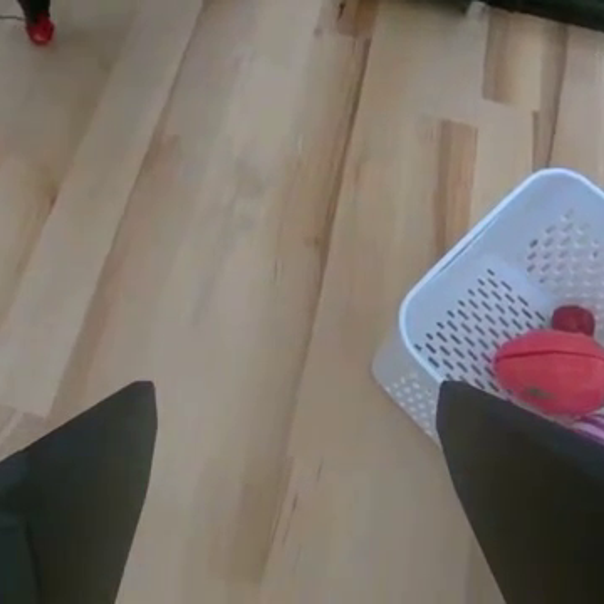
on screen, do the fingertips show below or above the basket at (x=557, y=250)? below
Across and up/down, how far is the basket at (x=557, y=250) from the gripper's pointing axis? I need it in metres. right: 0.175 m / down: 0.029 m
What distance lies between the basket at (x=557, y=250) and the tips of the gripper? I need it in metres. 0.287 m
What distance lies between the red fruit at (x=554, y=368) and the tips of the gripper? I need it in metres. 0.243 m
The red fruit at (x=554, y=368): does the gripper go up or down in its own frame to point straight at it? down
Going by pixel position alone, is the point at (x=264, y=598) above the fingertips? no
